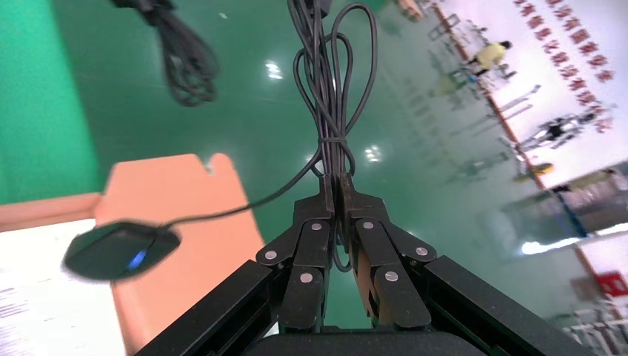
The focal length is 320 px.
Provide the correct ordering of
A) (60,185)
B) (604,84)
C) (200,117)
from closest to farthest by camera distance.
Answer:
(60,185) < (200,117) < (604,84)

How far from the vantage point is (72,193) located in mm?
465

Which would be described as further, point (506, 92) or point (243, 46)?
point (506, 92)

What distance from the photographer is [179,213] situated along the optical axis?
50.0 centimetres

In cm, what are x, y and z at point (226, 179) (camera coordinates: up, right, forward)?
(0.3, -16.2, 58.9)

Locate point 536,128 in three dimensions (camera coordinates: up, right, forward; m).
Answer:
(0.656, 2.733, 3.971)

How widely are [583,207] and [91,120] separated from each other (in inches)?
189.92

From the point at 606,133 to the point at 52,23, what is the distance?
487.5cm

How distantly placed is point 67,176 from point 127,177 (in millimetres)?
88

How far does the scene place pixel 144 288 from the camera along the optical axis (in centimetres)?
43.0

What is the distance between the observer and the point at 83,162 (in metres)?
0.495

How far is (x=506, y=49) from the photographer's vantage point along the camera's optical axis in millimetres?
3989

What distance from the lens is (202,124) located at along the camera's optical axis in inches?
26.96

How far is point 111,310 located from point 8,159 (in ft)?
0.813

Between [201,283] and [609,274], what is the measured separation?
4429 millimetres

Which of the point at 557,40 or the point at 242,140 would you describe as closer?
the point at 242,140

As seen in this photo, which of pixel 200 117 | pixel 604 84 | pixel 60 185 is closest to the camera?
pixel 60 185

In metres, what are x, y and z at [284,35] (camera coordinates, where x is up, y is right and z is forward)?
(0.498, -0.107, 1.101)

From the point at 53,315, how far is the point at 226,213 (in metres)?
0.260

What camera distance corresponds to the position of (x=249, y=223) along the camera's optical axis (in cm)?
58.1

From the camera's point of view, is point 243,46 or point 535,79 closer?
point 243,46

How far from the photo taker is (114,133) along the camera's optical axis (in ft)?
1.796

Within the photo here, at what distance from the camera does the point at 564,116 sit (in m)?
3.810
